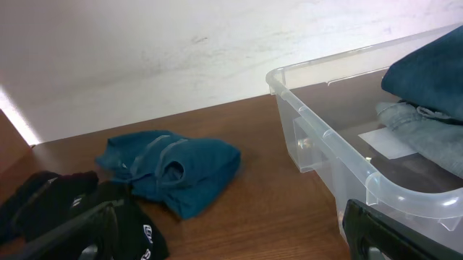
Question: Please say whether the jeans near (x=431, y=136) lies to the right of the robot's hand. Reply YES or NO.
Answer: YES

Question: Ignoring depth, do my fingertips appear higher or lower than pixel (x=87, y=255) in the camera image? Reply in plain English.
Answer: The fingertips are higher in the camera image.

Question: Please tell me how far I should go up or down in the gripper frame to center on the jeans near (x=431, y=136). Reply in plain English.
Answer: The up/down move of the end effector in its own frame that lines it up with the jeans near (x=431, y=136) is 6.4 cm down.

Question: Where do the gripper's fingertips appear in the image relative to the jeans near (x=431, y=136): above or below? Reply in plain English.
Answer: In the image, the gripper's fingertips are below the jeans near (x=431, y=136).

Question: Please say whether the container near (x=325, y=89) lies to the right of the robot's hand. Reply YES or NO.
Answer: YES

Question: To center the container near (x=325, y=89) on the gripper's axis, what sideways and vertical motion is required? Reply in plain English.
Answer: The in-plane displacement from the gripper axis to the container near (x=325, y=89) amounts to 14.6 cm right and 3.1 cm down.

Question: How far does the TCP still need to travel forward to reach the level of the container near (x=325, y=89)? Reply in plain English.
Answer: Measured along the approach axis, the fingertips are short of the container near (x=325, y=89) by 28.8 cm.

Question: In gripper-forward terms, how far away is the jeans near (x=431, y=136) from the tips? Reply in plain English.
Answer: Along where the gripper points, the separation between its tips and the jeans near (x=431, y=136) is 19.1 cm.

